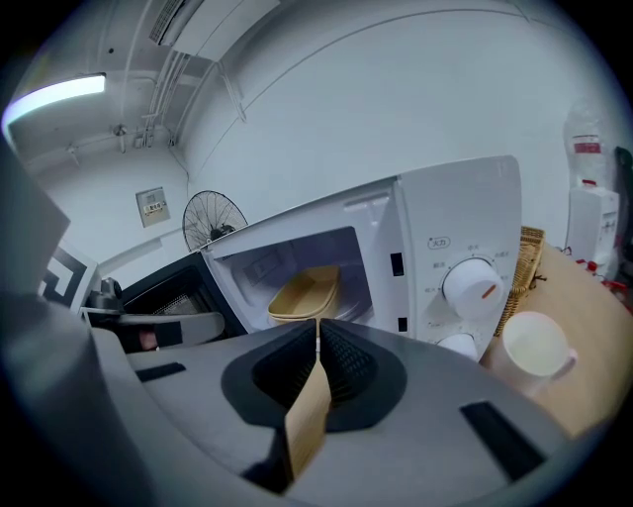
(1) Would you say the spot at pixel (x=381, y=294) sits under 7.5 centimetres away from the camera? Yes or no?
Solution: No
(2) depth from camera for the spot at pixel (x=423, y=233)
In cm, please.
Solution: 9.0
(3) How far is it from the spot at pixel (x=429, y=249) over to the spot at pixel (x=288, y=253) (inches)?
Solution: 17.8
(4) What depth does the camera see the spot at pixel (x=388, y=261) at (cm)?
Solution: 13.9
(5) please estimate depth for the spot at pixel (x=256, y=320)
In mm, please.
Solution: 335
